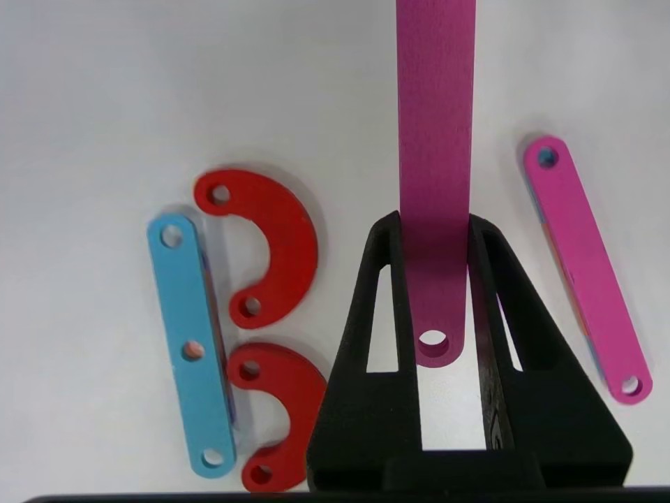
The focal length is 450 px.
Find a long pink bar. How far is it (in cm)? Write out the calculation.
Position in the image: (554, 179)
Opposite edges: (538, 139), (638, 402)
Apparent size = sqrt((638 - 538)^2 + (402 - 139)^2) = 281 px
Actual size ≈ 13.0 cm
Depth = focal length * actual size / apparent size = 450 * 13.0 / 281 = 20.8 cm
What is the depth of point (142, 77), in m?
0.195
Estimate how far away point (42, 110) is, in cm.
19.5
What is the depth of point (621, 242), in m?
0.210
